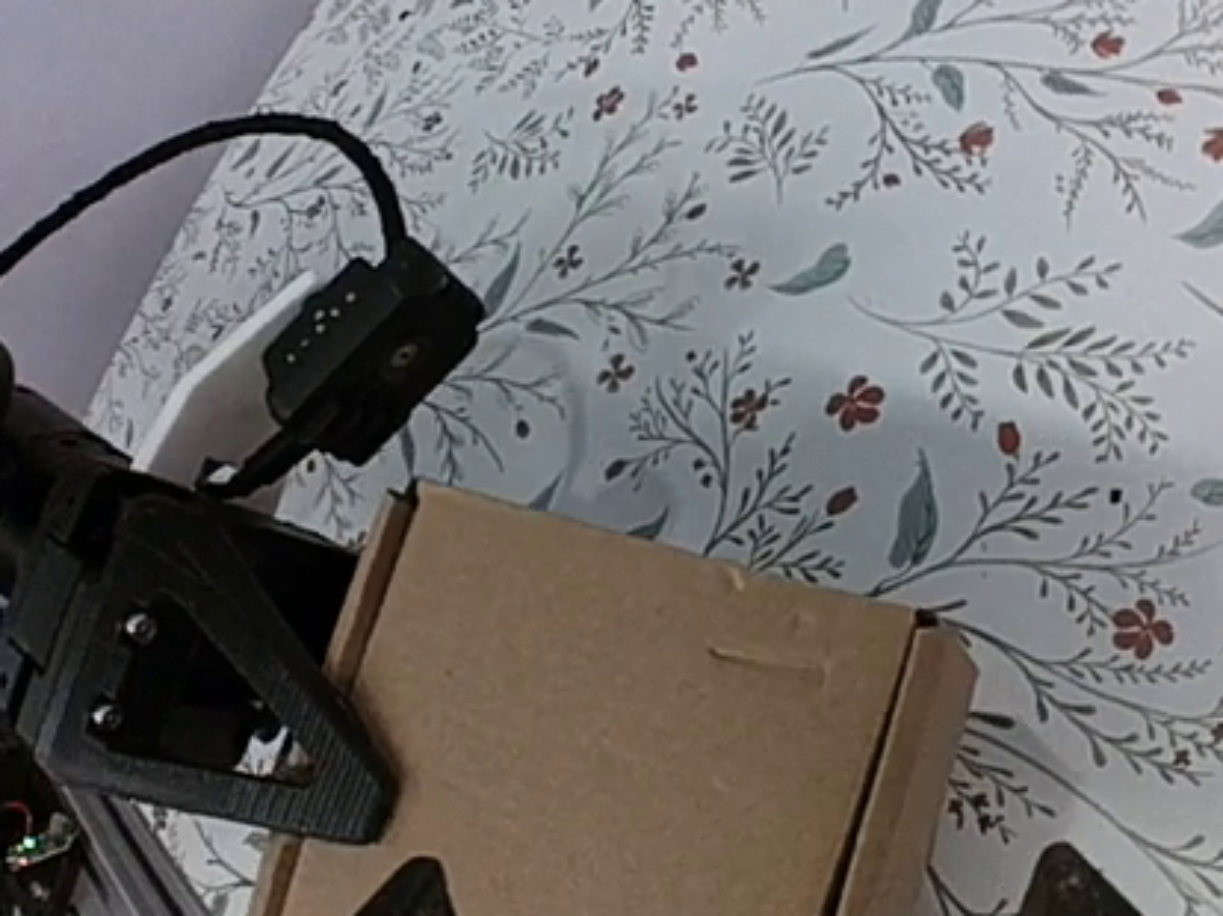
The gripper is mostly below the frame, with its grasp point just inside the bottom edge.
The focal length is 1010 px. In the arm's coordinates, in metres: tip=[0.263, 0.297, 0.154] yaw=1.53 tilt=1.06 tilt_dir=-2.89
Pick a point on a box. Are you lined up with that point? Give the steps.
Box: pixel (672, 760)
Spot straight below the gripper: (1033, 910)
Error right in the image ≈ -0.035 m
Error up in the image ≈ 0.027 m
Image right, in the arm's axes = (cos(yaw), sin(yaw)) = (cos(1.53), sin(1.53)) = (0.041, 0.999)
Image up, in the arm's axes = (-sin(yaw), cos(yaw)) = (-0.999, 0.041)
Move = error right × image right + error up × image up = -0.035 × (0.041, 0.999) + 0.027 × (-0.999, 0.041) = (-0.028, -0.034) m
New position = tip + move = (0.263, 0.297) + (-0.028, -0.034) = (0.235, 0.263) m
Distance to move = √((-0.028)² + (-0.034)²) = 0.044 m
Lined up (within 0.02 m)? 0.044 ≥ 0.02, so no
